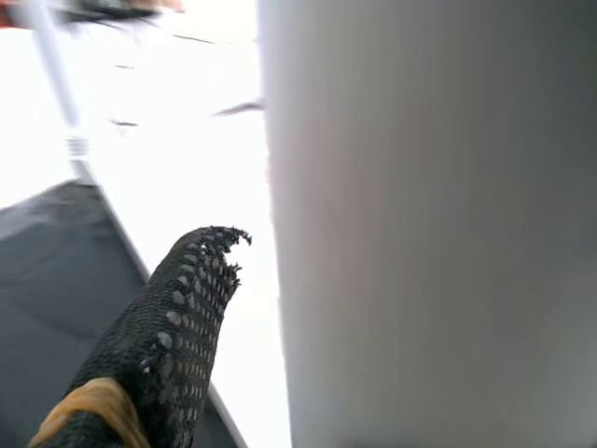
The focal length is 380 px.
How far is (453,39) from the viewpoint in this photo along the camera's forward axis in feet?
0.139

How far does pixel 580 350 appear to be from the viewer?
2.15 inches

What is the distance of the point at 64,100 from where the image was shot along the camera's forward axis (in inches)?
15.75

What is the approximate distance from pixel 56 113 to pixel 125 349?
16.85 inches

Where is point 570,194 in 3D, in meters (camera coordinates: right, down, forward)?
(0.033, -0.003, 0.045)

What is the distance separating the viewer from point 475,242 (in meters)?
0.051

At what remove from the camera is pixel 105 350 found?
0.059 meters

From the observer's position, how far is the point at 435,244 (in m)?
0.053

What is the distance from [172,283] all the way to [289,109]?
37mm

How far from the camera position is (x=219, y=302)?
0.249ft

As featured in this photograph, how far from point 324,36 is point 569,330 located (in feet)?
0.174

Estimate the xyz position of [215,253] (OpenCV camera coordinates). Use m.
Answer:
(-0.018, 0.007, 0.081)

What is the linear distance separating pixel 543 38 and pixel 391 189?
0.023 m

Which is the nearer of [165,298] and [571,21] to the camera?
[571,21]

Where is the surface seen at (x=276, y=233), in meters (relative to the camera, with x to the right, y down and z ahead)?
(-0.003, 0.002, 0.064)

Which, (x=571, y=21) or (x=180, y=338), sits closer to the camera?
(x=571, y=21)

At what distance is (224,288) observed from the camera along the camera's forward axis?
7.9 centimetres

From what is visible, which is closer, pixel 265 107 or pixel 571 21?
pixel 571 21

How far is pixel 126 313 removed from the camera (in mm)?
65
